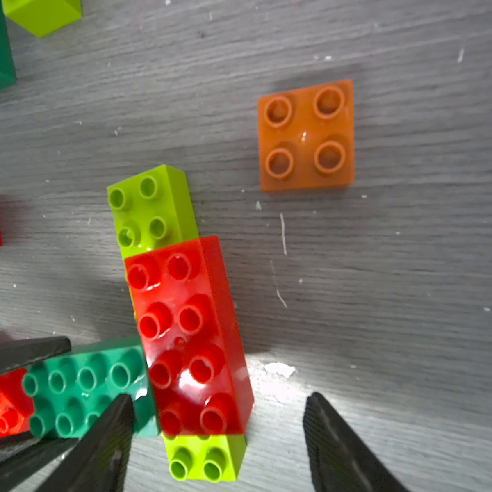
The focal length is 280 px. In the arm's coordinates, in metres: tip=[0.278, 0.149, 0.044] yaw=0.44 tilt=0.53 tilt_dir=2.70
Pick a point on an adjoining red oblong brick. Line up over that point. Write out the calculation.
Adjoining red oblong brick: pixel (186, 323)
Going straight down, the gripper lands at: (227, 403)
Error right in the image ≈ -0.014 m
Error up in the image ≈ 0.026 m
Image right, in the arm's axes = (cos(yaw), sin(yaw)) = (cos(0.44), sin(0.44)) = (0.905, 0.426)
Image up, in the arm's axes = (-sin(yaw), cos(yaw)) = (-0.426, 0.905)
Move = error right * image right + error up * image up = -0.014 * (0.905, 0.426) + 0.026 * (-0.426, 0.905) = (-0.024, 0.018) m
Goal = tip + move = (0.278, 0.149) + (-0.024, 0.018) = (0.254, 0.167) m
Length of the move = sqrt((-0.024)^2 + 0.018^2) = 0.030 m
Lined up before the move (within 0.02 m)? 0.030 >= 0.02, so no
